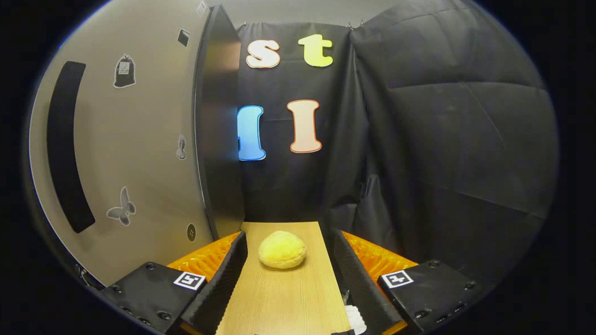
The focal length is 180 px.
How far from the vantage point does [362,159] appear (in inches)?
32.28

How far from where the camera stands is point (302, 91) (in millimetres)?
806

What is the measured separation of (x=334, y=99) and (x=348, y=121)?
148 mm

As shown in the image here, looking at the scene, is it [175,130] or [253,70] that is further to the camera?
[253,70]

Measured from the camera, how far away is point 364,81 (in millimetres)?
734

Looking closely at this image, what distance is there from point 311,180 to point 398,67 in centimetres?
71.9

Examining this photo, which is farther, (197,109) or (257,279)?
(257,279)

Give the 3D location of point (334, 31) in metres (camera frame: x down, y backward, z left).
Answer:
(-0.912, -0.744, -0.233)

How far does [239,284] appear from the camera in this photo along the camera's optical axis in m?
0.401

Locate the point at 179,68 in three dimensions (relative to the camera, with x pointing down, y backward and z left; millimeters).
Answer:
(-208, -228, 221)

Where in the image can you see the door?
(143, 139)

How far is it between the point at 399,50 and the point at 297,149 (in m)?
0.707

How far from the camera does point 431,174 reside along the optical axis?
1.527ft

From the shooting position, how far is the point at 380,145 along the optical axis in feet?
2.353

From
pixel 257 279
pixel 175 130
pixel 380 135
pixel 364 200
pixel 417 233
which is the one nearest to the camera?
pixel 175 130

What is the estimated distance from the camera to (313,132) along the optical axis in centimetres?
84.8

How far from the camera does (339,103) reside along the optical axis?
832 millimetres

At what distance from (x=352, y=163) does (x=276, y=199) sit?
43.1 cm
